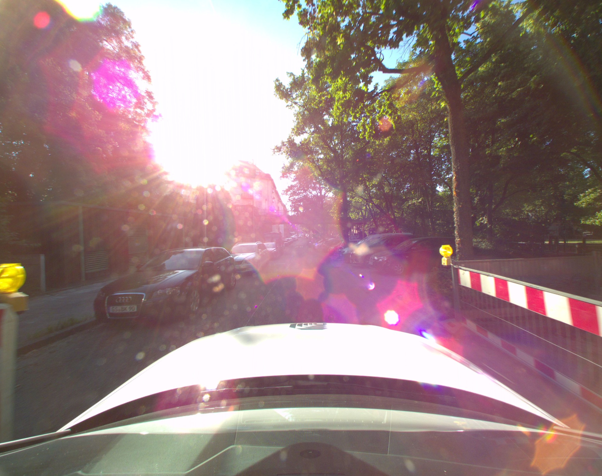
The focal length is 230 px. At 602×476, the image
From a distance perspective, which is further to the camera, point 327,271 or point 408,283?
point 327,271

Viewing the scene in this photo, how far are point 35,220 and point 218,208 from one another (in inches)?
488

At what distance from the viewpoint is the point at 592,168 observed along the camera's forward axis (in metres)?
18.2

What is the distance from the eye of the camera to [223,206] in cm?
2096

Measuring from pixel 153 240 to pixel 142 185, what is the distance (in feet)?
53.6

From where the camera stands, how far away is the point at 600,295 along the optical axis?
9.35ft

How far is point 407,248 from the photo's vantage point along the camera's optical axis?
29.9 ft

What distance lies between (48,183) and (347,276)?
1926 cm

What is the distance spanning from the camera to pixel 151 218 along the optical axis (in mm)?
12215

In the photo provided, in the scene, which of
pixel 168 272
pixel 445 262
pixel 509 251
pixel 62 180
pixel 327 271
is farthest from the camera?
pixel 62 180

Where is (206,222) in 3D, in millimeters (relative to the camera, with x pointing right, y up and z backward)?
(-8273, 1374, -20073)

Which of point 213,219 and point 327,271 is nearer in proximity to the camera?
point 327,271

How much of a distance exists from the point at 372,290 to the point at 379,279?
1882 mm

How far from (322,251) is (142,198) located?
2067cm

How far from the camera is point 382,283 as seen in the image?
7493 mm

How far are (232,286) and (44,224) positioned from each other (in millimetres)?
6652

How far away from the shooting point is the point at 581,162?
18.9m

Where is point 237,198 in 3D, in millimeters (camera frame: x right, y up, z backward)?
(-15793, 9706, -56760)

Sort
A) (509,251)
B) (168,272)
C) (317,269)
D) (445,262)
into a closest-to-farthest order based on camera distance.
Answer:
(445,262), (168,272), (317,269), (509,251)

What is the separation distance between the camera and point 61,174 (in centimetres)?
1537

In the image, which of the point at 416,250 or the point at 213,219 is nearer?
the point at 416,250

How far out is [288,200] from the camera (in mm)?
28913

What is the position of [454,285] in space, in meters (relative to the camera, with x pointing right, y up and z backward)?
(2.35, -0.71, -3.43)
